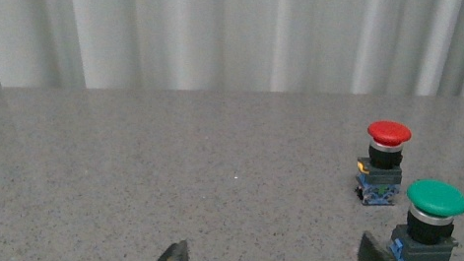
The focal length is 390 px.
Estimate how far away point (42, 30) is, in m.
0.662
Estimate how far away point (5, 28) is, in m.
0.638
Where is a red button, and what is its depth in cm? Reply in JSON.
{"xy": [386, 132], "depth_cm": 35.3}
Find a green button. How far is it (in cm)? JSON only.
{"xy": [437, 198], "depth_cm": 26.7}
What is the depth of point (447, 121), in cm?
58.2
